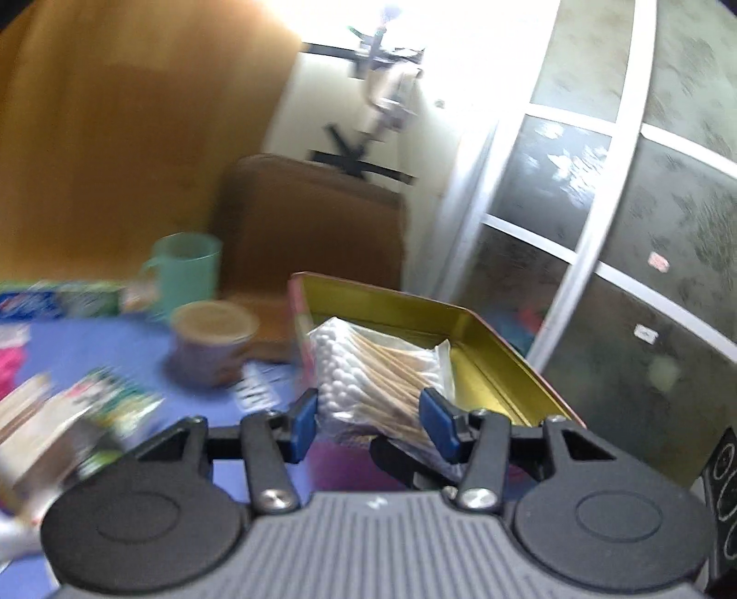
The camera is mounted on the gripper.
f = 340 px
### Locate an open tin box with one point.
column 483, row 351

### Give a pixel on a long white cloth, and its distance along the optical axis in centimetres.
no long white cloth in view

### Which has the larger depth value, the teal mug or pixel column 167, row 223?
pixel column 167, row 223

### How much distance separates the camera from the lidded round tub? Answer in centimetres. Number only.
28.0

